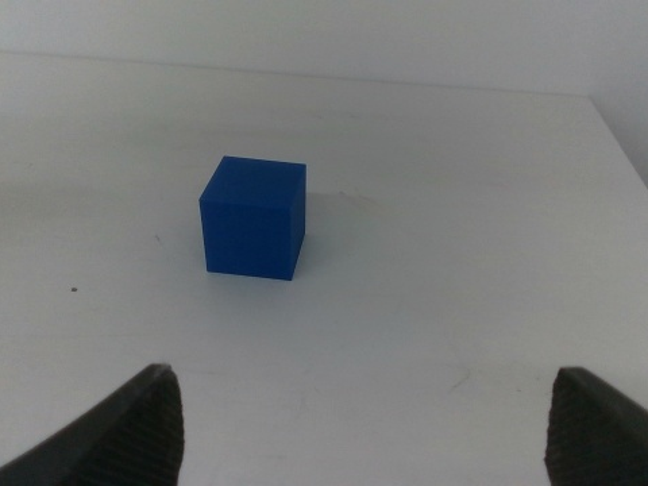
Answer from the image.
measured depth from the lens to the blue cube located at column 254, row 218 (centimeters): 34.2
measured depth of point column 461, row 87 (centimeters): 63.2
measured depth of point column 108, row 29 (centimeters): 62.1
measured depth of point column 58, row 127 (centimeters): 50.6
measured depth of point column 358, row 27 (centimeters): 60.4
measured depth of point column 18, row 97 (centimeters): 54.7
